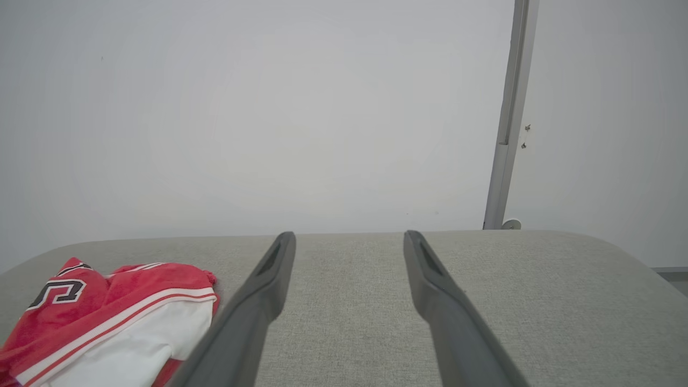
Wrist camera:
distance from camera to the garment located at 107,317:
23.6 cm
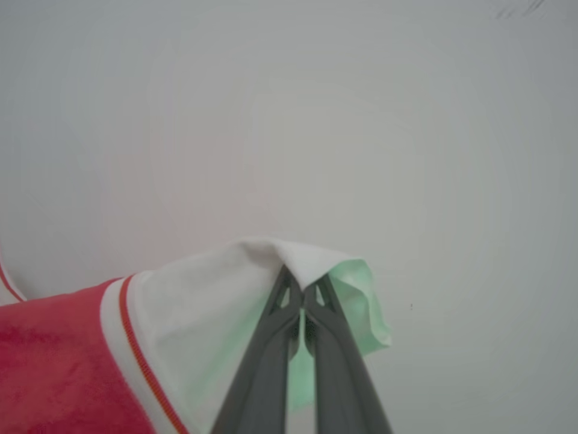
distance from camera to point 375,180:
24.7 cm
